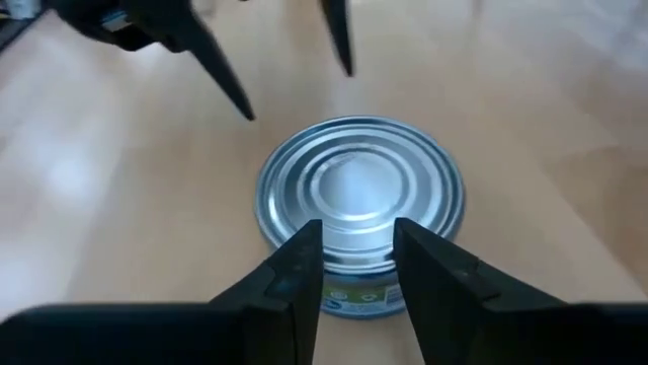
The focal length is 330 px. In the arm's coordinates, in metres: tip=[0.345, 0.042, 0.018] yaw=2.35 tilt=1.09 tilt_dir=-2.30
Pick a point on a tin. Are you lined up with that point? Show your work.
Tin: pixel (359, 198)
Where the gripper would land if it went straight down: (357, 253)
Gap right in the picture ≈ 0.002 m
Gap up in the picture ≈ 0.023 m
Picture right, in the arm's axes = (cos(yaw), sin(yaw)) = (cos(2.35), sin(2.35)) = (-0.703, 0.711)
Picture up, in the arm's axes = (-sin(yaw), cos(yaw)) = (-0.711, -0.703)
Move = gap right × picture right + gap up × picture up = 0.002 × (-0.703, 0.711) + 0.023 × (-0.711, -0.703) = (-0.018, -0.015) m
Goal = tip + move = (0.345, 0.042) + (-0.018, -0.015) = (0.327, 0.027) m
Length of the move = √((-0.018)² + (-0.015)²) = 0.023 m
Lined up (within 0.02 m)? 0.023 ≥ 0.02, so no
